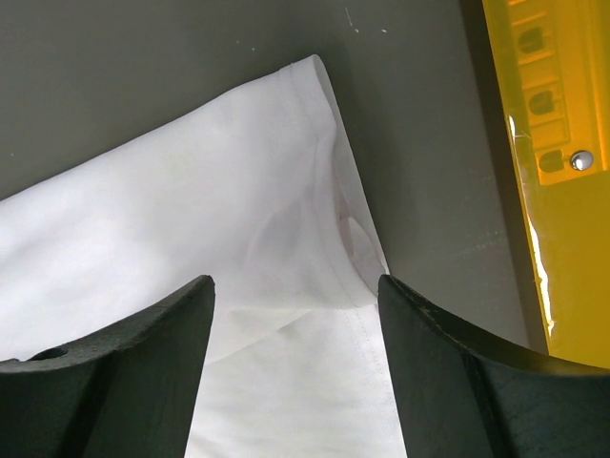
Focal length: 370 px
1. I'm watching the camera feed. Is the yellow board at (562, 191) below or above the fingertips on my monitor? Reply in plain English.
In the picture, the yellow board at (562, 191) is above the fingertips.
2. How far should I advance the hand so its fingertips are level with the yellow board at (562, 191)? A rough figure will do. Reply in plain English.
The along-axis distance from the fingertips to the yellow board at (562, 191) works out to 0.03 m.
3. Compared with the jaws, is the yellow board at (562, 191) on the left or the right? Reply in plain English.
Measured against the claw, the yellow board at (562, 191) lies right.
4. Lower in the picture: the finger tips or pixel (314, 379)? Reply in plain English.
Pixel (314, 379) is lower in the picture.
